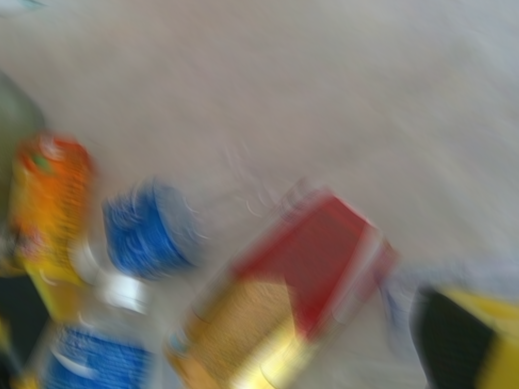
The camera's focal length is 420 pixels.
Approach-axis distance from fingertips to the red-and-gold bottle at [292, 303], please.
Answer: Roughly 10.3 centimeters
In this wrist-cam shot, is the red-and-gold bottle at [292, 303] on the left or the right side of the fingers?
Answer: Right
